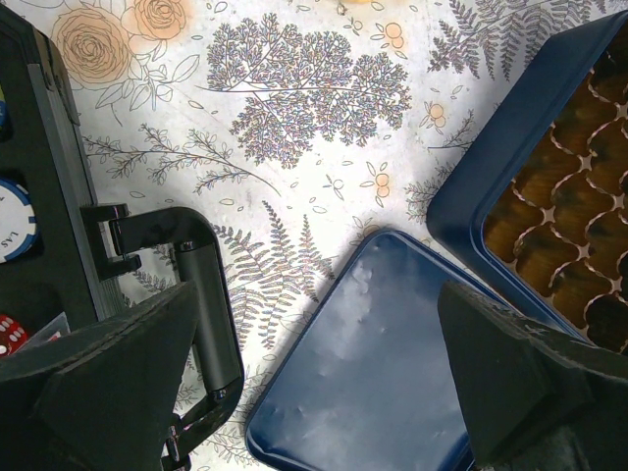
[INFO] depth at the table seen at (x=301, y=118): 10.5 in
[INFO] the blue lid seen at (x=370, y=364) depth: 12.2 in
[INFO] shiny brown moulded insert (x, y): (x=615, y=196)
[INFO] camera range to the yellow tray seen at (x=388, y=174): No yellow tray visible
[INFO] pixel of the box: (x=472, y=162)
